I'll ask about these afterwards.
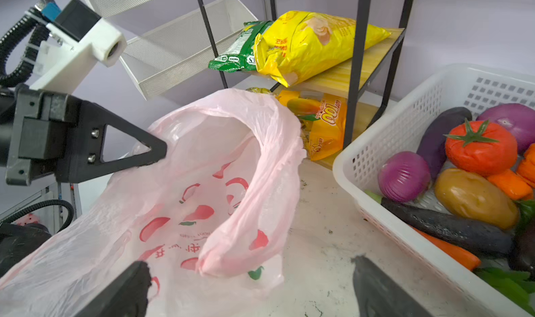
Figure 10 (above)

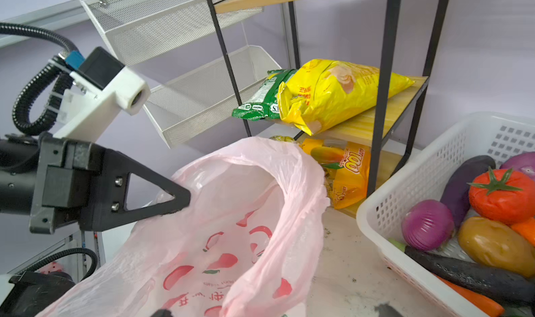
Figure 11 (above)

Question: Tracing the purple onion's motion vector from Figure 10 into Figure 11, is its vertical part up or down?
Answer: down

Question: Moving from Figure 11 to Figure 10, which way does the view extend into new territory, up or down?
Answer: down

